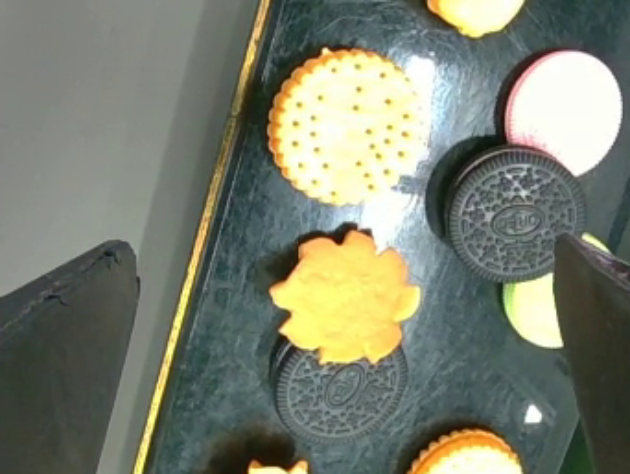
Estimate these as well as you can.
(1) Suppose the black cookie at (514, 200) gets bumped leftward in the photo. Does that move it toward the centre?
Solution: Yes.
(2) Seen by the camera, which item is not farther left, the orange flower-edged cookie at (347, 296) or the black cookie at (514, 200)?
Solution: The black cookie.
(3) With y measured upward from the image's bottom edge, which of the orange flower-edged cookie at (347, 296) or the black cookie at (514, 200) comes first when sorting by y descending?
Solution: The black cookie.
